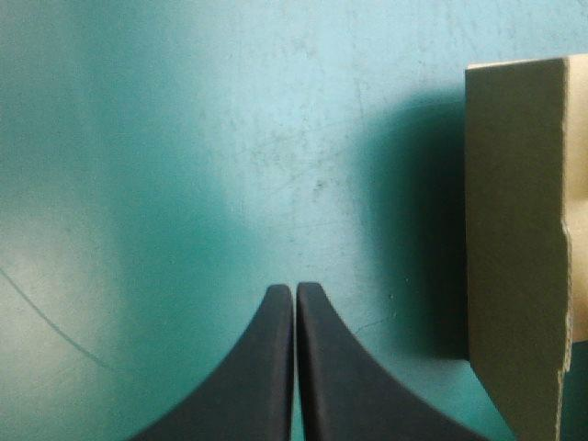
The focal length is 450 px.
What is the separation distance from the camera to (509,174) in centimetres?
21.7

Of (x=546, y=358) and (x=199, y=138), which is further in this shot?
(x=199, y=138)

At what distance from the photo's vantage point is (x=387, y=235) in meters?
0.280

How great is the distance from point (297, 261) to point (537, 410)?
139mm

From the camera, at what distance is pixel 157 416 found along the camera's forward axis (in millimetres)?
259

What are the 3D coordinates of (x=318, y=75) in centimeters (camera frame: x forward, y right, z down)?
(27.0, 1.7, -7.3)

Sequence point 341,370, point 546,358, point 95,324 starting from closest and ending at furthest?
1. point 341,370
2. point 546,358
3. point 95,324

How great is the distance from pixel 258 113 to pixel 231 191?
1.90 inches

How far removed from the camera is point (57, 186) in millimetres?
247

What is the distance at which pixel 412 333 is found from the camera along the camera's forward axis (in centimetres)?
28.4

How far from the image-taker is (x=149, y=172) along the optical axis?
0.255m

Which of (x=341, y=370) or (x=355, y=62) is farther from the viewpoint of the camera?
(x=355, y=62)

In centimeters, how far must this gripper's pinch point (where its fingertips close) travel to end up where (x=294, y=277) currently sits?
15.1

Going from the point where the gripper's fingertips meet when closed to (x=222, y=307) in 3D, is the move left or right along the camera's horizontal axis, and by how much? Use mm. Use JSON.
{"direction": "left", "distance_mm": 41}

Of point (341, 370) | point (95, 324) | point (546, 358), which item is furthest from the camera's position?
point (95, 324)

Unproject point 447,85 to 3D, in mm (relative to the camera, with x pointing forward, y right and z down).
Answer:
(285, 98, -70)

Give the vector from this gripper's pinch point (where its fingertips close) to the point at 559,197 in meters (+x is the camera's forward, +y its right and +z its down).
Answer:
(0.064, 0.106, -0.032)

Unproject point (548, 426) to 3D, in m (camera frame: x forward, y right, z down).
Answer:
(0.208, 0.117, 0.104)

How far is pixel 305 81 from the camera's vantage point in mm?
269

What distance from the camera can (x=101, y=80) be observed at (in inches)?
9.81

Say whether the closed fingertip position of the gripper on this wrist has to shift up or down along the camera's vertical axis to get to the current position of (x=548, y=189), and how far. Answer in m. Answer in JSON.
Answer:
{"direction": "up", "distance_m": 0.035}

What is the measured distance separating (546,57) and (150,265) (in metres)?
0.278

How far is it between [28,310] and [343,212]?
0.597ft

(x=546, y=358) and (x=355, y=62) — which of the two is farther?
(x=355, y=62)

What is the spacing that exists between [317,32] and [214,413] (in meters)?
0.243

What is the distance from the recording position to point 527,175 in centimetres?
20.3
